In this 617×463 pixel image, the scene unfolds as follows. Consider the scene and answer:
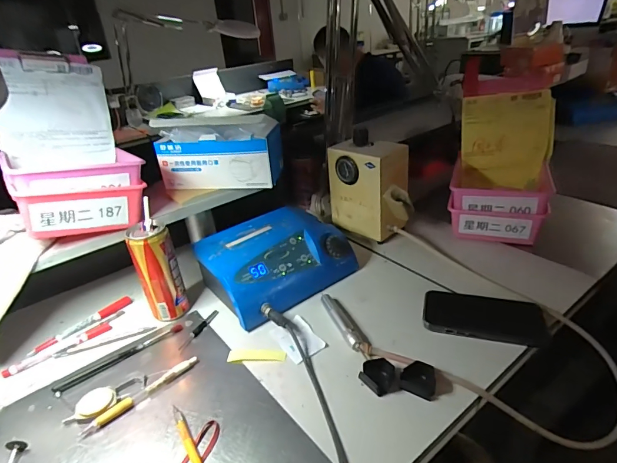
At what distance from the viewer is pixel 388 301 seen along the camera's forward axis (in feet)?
1.848

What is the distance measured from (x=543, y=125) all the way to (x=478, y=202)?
0.211m

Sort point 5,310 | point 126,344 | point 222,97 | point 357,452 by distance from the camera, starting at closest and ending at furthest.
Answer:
point 357,452
point 5,310
point 126,344
point 222,97

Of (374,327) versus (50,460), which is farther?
(374,327)

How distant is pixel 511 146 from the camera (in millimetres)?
749

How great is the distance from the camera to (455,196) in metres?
0.667

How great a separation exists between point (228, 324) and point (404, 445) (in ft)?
0.913

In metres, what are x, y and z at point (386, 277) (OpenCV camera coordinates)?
(0.124, 0.072, 0.618)

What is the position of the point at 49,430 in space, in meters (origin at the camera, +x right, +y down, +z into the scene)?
(-0.279, 0.214, 0.412)

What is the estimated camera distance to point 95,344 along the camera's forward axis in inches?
20.75

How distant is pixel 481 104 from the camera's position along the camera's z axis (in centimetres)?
75.2

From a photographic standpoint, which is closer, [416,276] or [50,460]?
[50,460]

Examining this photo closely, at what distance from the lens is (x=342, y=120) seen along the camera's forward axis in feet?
2.509

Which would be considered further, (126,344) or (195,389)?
(126,344)

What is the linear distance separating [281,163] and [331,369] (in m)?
0.348

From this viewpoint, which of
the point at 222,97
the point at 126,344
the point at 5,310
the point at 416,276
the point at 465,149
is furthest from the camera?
the point at 222,97

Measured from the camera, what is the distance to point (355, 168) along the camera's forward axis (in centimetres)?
67.4

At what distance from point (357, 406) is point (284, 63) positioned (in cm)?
240.8

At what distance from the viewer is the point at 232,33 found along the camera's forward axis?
6.316 feet

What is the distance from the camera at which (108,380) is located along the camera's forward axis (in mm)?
465

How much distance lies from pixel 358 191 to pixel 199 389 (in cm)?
41.1

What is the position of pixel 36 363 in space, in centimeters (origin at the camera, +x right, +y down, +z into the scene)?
(-35.4, 17.1, 49.9)

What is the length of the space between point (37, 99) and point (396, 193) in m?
0.573
